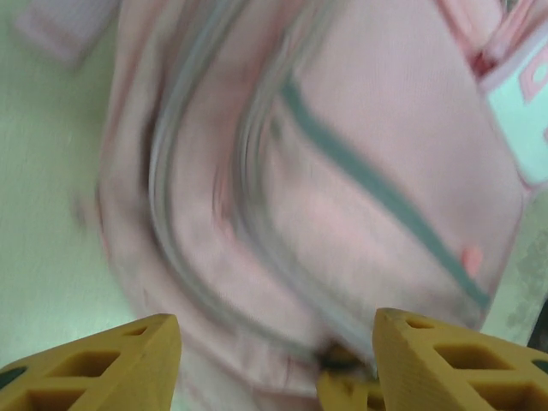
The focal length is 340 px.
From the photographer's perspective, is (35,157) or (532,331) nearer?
(35,157)

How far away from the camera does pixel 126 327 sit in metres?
0.082

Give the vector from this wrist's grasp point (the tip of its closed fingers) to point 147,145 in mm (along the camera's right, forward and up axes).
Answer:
(-59, 64, 61)

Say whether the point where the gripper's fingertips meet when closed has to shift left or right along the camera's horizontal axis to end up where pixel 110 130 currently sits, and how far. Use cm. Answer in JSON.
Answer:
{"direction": "left", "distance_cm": 7.6}

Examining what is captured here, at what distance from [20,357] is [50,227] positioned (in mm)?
68

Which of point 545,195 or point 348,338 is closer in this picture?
point 348,338

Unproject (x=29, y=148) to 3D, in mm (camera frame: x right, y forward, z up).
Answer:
(-108, 148, 25)

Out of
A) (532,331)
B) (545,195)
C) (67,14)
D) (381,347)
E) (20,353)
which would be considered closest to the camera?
(381,347)

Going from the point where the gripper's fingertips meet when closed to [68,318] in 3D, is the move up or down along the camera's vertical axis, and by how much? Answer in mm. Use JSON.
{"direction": "down", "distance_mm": 26}

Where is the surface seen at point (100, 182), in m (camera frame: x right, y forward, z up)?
(-0.083, 0.162, 0.010)

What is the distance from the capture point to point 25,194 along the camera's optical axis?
0.151 meters

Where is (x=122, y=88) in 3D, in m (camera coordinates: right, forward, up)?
(-0.067, 0.150, 0.052)

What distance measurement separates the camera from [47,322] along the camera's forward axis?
0.549ft

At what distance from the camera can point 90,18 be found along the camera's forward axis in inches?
5.84

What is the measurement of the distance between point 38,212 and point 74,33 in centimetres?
8.3

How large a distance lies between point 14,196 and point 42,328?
6.9 cm

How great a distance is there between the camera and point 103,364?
7.2 cm

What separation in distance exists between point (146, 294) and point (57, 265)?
45mm

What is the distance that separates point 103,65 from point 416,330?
0.166 metres

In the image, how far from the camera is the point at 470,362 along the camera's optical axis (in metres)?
0.071

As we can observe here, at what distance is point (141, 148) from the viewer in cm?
15.7

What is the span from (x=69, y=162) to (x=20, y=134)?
22 mm

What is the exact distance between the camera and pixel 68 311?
171 millimetres

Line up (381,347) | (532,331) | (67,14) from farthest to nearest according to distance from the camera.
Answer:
1. (532,331)
2. (67,14)
3. (381,347)

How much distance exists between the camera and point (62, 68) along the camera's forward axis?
14.8 cm

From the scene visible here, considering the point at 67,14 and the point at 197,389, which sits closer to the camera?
the point at 67,14

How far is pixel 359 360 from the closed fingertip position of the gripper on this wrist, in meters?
0.111
